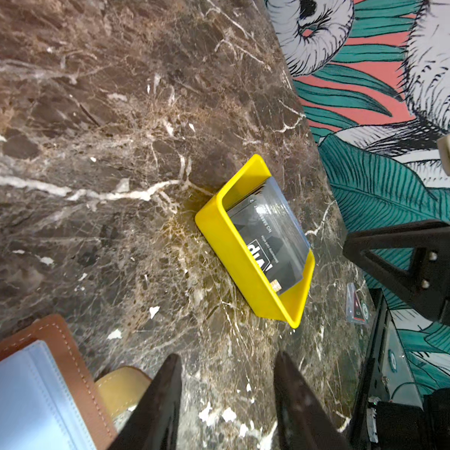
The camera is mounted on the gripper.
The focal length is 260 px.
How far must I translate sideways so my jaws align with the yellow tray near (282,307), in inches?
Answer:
Approximately 2.0 in to the right.
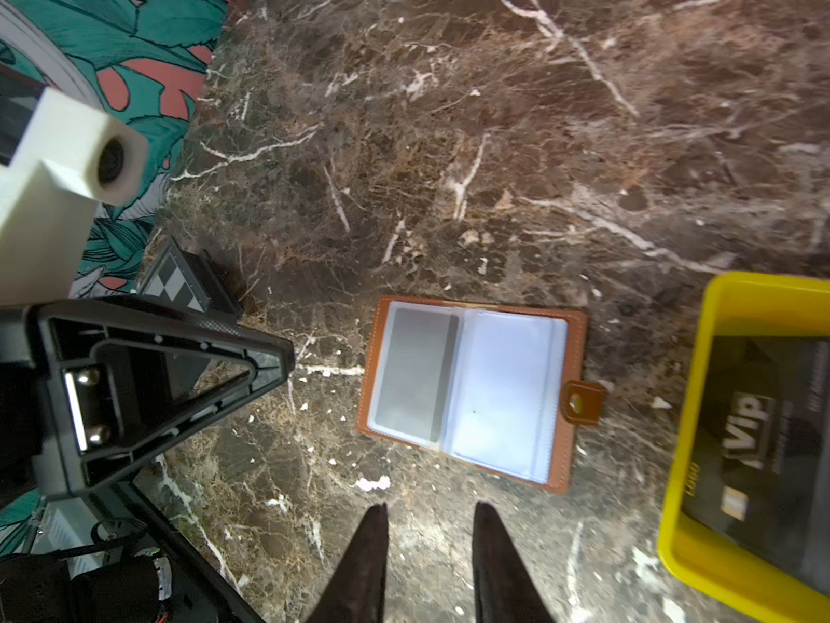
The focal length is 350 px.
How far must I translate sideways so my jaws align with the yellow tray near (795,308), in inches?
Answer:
Approximately 6.7 in to the right.
